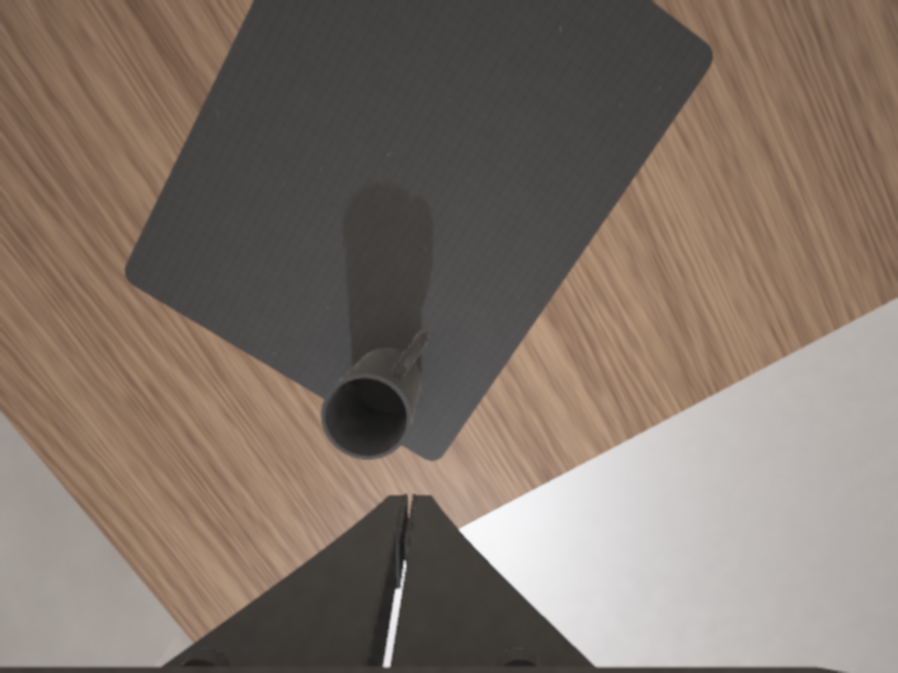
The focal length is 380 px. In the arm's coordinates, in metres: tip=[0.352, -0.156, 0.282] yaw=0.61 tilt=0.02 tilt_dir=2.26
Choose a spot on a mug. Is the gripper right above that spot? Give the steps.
Mug: at (373, 404)
Spot straight below the gripper: (441, 333)
Offset right in the image ≈ -0.066 m
Offset up in the image ≈ -0.068 m
Image right, in the arm's axes = (cos(yaw), sin(yaw)) = (cos(0.61), sin(0.61)) = (0.820, 0.573)
Image up, in the arm's axes = (-sin(yaw), cos(yaw)) = (-0.573, 0.820)
Move = offset right · image right + offset up · image up = -0.066 · (0.820, 0.573) + (-0.068) · (-0.573, 0.820) = (-0.015, -0.094) m
Target = tip + move = (0.352, -0.156) + (-0.015, -0.094) = (0.337, -0.250) m
Length of the move = √((-0.015)² + (-0.094)²) = 0.095 m
Lined up (within 0.02 m)? 0.095 ≥ 0.02, so no
